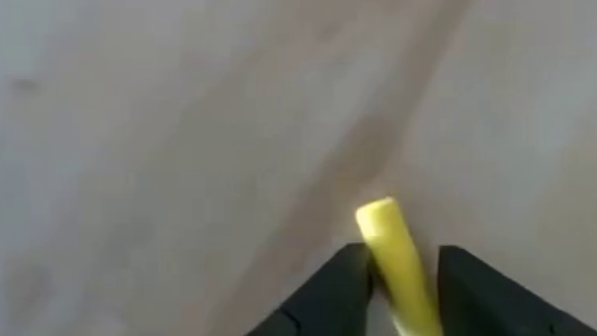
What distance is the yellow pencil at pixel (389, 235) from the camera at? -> Approximately 9.8 cm.
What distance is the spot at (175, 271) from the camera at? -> Approximately 10.2 cm.
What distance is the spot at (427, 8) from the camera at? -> Approximately 10.5 cm.
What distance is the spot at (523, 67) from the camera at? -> Approximately 10.5 cm.
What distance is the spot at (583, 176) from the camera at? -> Approximately 10.4 cm.
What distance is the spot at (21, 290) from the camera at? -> Approximately 10.1 cm.
